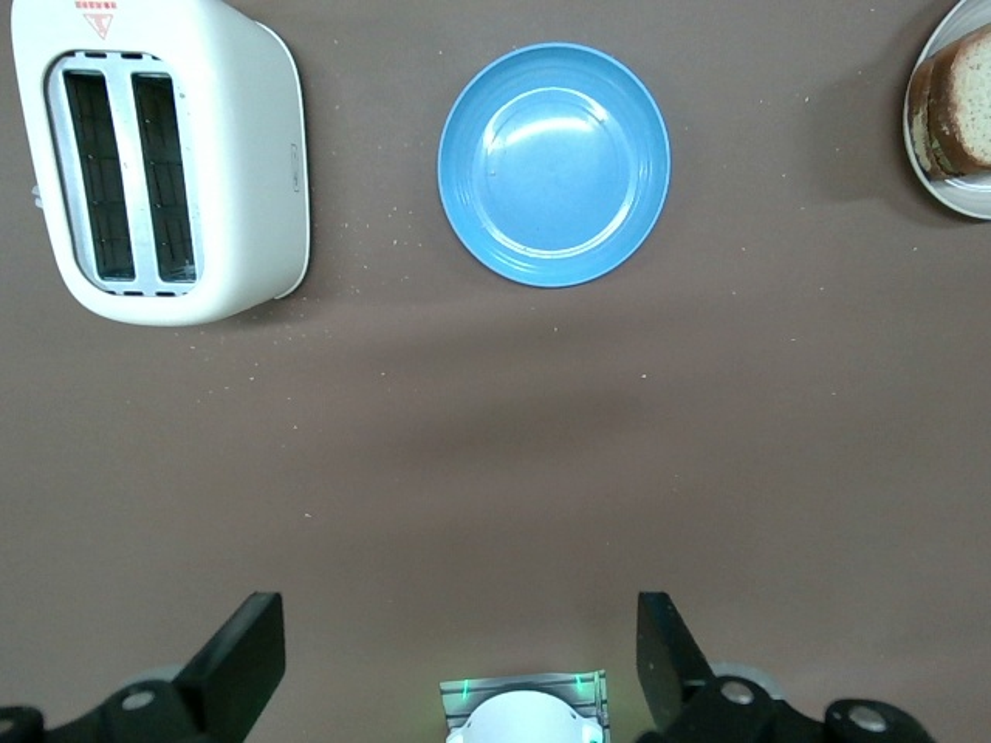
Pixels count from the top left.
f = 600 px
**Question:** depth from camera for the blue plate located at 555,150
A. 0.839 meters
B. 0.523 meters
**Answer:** B

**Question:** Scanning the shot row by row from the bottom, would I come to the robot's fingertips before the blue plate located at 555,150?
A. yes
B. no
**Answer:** A

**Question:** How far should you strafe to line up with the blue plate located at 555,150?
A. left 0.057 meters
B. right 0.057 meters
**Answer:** B

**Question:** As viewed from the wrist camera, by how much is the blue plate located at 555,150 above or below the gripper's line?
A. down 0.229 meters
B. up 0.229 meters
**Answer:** B

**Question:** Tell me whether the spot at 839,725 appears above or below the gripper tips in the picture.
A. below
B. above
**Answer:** A

